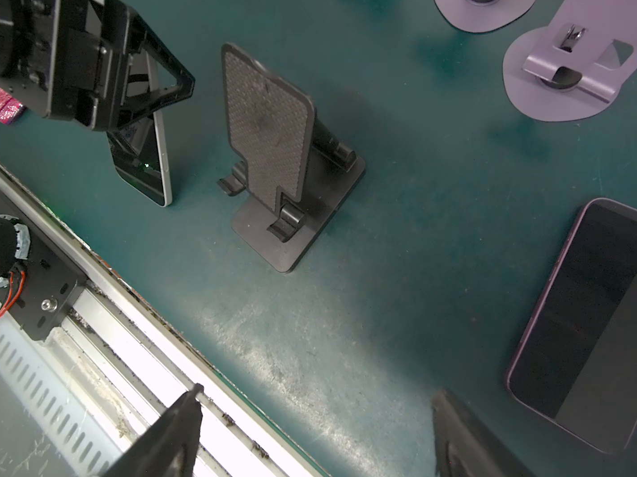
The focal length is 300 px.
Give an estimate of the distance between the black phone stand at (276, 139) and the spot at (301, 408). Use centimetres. I get 18.7 cm.
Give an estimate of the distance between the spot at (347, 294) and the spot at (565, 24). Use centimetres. I get 22.2 cm.
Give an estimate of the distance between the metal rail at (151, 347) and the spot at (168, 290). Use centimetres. I get 4.9 cm.
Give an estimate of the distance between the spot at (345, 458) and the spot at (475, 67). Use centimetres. I get 31.4 cm.
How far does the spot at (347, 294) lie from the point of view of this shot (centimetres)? The depth is 24.3 cm.
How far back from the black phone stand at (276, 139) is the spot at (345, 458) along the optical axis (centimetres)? About 5.6 cm.
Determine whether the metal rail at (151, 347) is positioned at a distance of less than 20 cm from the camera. No
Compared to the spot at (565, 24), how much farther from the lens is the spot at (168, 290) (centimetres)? The spot at (168, 290) sits 8.4 cm further back.
